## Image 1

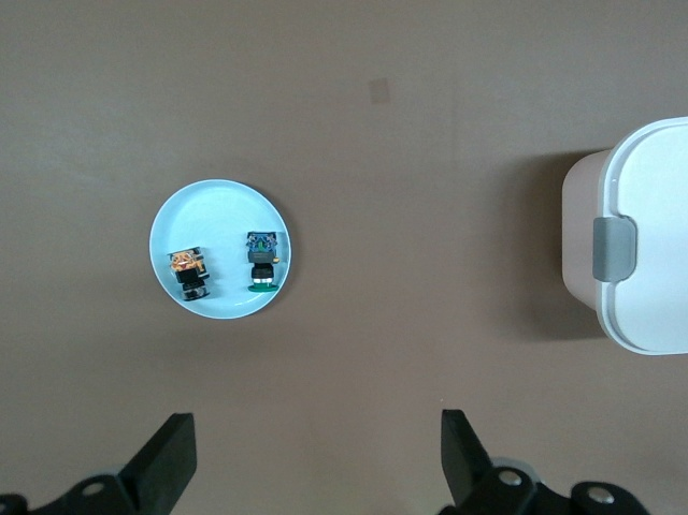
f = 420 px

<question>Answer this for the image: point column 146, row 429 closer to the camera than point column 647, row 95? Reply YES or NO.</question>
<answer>NO</answer>
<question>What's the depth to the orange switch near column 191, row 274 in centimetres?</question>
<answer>Somewhere near 53.7 centimetres.</answer>
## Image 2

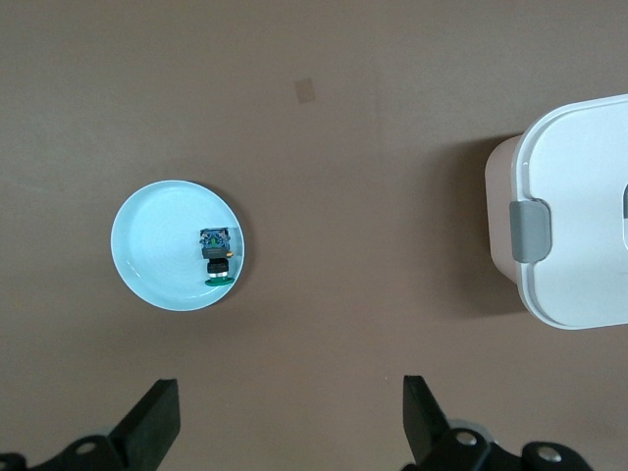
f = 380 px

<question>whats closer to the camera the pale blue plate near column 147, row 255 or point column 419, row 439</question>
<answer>Pretty sure it's point column 419, row 439.</answer>
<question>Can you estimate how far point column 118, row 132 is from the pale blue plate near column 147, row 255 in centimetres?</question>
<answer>That's roughly 17.2 centimetres.</answer>
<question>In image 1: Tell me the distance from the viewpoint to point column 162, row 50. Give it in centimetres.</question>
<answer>Its depth is about 51.2 centimetres.</answer>
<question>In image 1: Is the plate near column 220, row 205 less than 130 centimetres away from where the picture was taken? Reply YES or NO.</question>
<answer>YES</answer>
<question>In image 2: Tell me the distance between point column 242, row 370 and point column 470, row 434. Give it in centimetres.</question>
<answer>Somewhere around 51.4 centimetres.</answer>
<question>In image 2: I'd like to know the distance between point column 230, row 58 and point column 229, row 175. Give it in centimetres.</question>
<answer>I'd say 15.1 centimetres.</answer>
